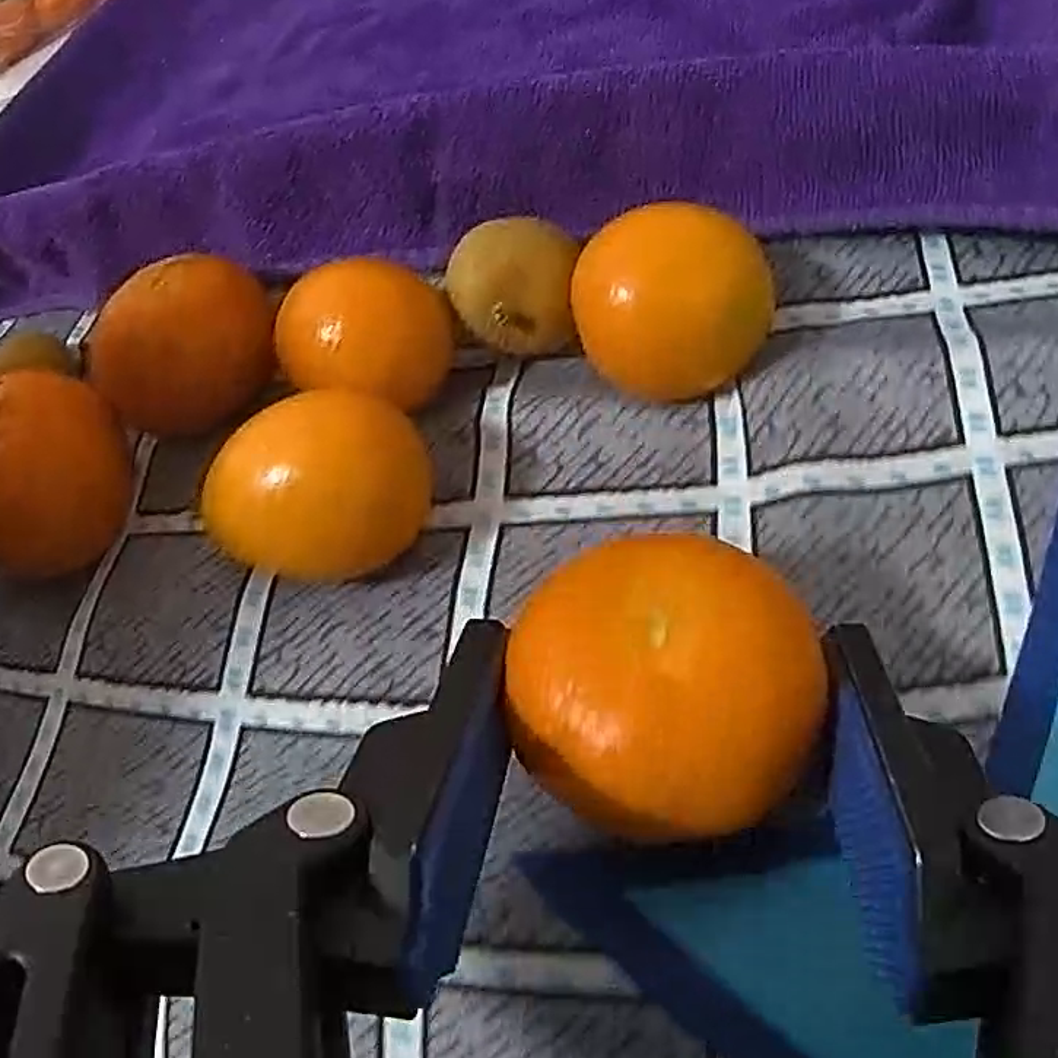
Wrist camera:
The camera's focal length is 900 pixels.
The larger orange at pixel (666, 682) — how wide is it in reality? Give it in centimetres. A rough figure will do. Approx. 4cm.
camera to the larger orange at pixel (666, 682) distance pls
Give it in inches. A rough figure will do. Approx. 4in.
